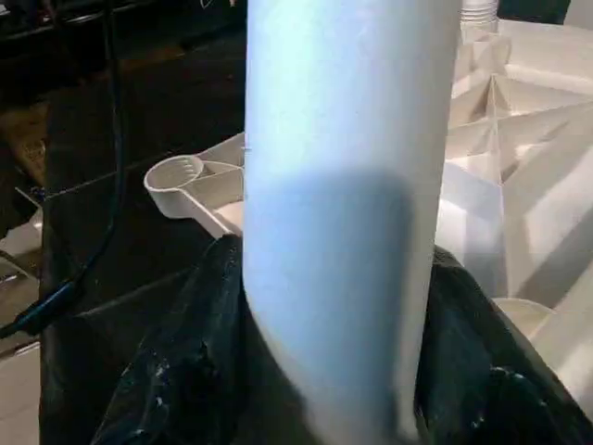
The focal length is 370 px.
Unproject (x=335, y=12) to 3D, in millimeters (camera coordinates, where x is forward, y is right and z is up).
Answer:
(59, 7, 35)

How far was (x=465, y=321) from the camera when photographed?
0.067 metres

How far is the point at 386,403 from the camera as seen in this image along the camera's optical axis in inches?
2.99

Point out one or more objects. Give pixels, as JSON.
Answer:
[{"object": "round corner socket", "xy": [182, 173]}]

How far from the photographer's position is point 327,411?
0.074m

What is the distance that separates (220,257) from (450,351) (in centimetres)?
5.3

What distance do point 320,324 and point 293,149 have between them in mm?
33

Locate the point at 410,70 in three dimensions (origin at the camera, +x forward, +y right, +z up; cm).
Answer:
(6.1, 1.9, 2.6)

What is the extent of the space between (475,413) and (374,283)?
0.027 meters

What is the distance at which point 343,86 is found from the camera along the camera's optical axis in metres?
0.061

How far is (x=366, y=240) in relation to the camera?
0.219ft

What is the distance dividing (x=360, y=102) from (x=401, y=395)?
0.200 feet

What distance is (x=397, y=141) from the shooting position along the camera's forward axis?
0.064 m

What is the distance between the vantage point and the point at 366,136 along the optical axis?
0.062 metres

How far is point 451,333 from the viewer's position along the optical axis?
0.069 m
